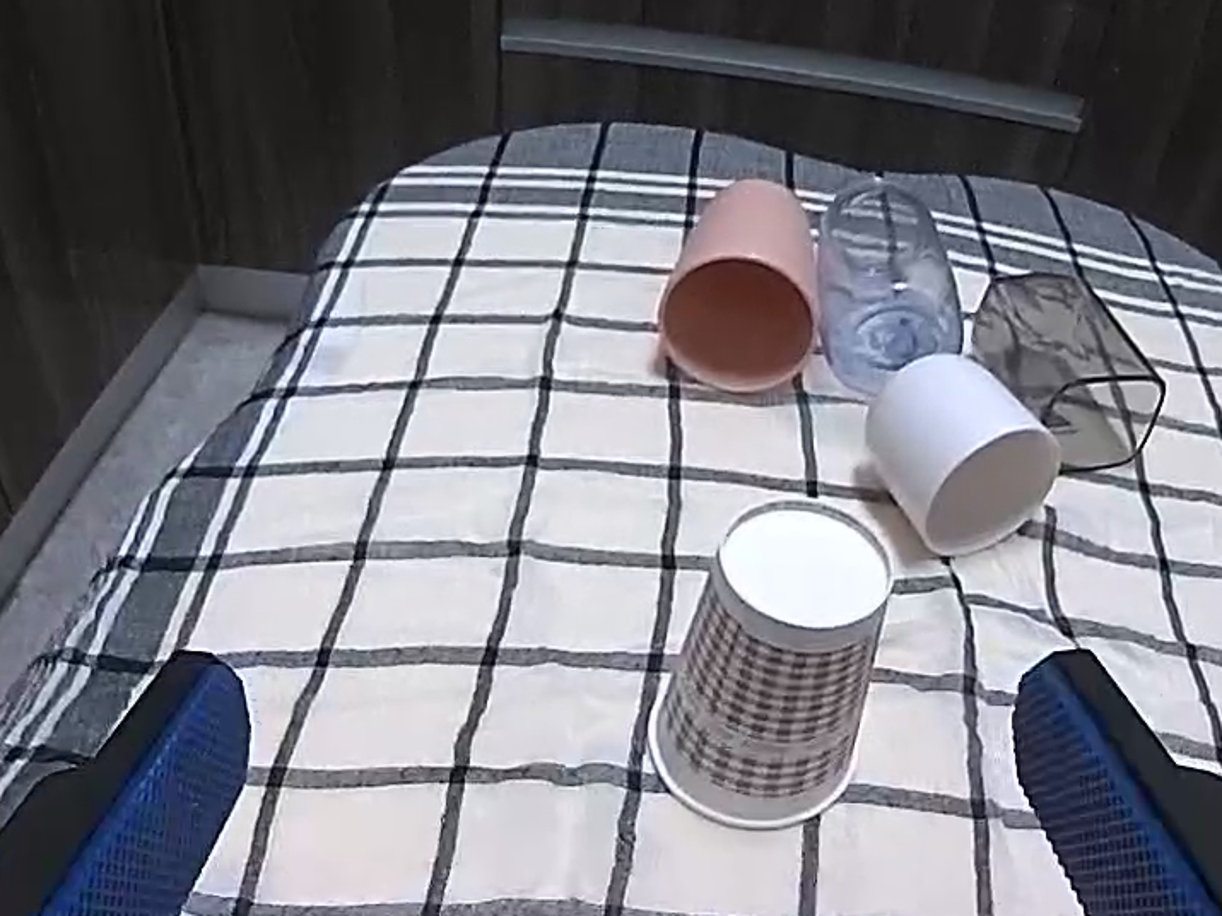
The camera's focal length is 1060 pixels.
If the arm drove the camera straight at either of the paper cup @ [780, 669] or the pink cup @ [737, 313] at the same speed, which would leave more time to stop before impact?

The pink cup.

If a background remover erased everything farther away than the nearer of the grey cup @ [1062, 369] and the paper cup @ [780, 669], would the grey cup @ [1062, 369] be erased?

Yes.

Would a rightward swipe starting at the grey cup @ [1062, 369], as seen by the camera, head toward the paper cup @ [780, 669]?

No.

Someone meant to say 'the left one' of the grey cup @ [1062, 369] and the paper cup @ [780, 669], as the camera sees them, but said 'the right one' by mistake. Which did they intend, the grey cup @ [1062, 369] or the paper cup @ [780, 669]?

The paper cup.

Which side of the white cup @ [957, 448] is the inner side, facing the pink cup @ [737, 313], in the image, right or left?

Left.

